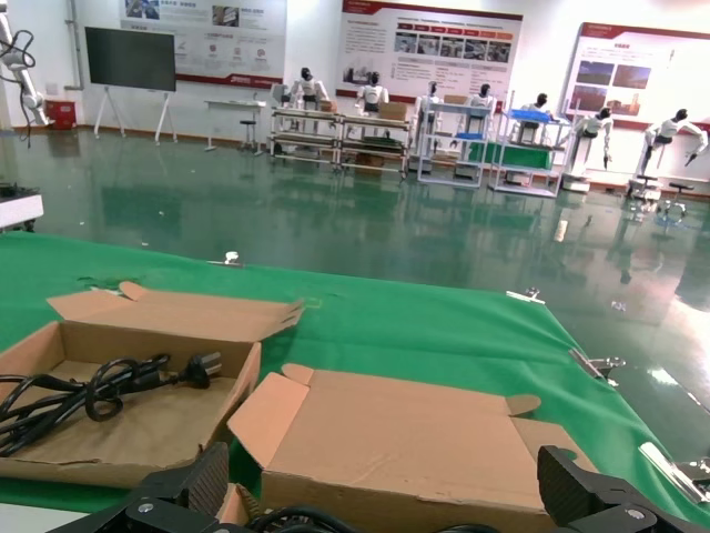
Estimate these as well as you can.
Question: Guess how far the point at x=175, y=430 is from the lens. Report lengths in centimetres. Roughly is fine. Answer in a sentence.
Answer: From the viewpoint of this photo, the point at x=175, y=430 is 43 centimeters away.

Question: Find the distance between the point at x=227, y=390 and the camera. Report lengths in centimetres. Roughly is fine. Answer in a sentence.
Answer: From the lens, the point at x=227, y=390 is about 50 centimeters away.

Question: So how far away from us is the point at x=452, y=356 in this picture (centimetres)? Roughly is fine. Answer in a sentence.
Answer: The distance from the camera to the point at x=452, y=356 is 63 centimeters.

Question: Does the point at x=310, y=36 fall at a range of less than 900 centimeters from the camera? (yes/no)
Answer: yes

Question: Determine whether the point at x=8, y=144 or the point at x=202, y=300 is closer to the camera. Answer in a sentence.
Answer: For the point at x=8, y=144 versus the point at x=202, y=300, closer to the camera is the point at x=202, y=300.

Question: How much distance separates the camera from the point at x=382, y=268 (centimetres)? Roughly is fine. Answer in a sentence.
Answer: The z-distance from the camera to the point at x=382, y=268 is 322 centimeters.

